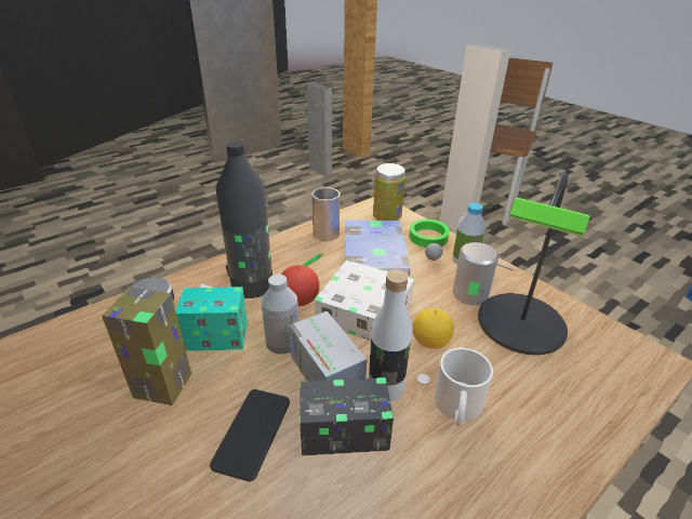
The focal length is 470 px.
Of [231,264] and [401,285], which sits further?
[231,264]

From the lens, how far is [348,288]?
0.892 meters

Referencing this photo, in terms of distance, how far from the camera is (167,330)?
68.7 cm

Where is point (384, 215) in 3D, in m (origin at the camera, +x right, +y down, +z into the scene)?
(0.099, -0.112, 1.194)

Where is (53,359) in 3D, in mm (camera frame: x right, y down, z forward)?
(-509, 174, 809)

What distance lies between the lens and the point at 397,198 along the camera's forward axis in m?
1.169

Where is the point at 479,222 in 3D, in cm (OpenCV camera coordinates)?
(28.7, -8.0, 99.8)

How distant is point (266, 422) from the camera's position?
70.3 centimetres

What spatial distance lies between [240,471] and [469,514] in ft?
1.016

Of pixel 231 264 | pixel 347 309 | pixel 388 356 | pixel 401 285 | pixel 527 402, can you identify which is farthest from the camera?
pixel 231 264

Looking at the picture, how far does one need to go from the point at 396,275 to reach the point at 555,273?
80.56 inches

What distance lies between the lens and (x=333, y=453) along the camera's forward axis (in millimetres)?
670

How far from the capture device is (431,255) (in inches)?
41.41

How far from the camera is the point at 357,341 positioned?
858 mm

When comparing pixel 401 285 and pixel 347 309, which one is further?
pixel 347 309

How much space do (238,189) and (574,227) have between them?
21.14 inches

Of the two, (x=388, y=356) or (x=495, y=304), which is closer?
(x=388, y=356)

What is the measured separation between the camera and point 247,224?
854mm

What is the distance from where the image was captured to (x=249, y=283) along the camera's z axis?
93.1 cm

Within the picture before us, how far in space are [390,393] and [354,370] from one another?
0.074m

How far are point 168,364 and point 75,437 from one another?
16.7cm

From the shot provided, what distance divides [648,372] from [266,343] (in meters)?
0.669

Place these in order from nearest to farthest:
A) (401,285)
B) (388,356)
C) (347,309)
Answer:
1. (401,285)
2. (388,356)
3. (347,309)
